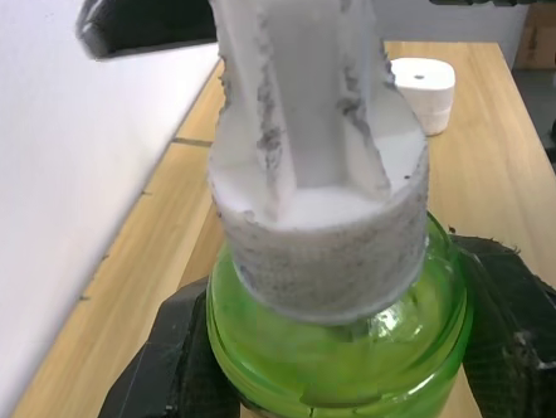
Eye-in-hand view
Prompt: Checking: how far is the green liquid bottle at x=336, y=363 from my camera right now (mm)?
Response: 64

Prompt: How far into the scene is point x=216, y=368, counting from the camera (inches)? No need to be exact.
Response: 3

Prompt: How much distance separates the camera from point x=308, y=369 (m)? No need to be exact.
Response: 0.06

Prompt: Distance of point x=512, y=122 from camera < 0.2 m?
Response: no

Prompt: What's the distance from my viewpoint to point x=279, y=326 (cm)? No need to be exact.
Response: 7

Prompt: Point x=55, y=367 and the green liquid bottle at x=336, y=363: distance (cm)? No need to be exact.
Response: 24

